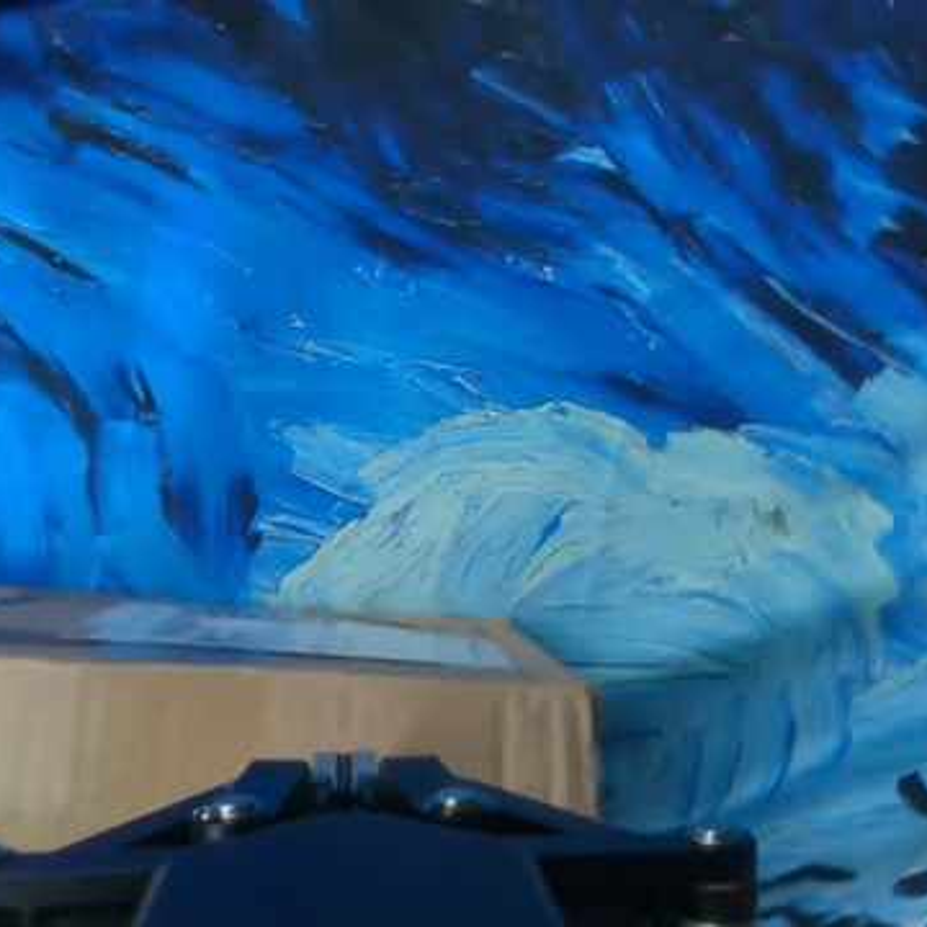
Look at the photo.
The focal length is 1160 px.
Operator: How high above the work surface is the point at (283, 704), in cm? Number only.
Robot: 14.4
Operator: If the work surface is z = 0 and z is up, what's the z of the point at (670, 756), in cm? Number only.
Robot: 0.0
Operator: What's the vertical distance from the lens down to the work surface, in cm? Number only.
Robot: 43.1
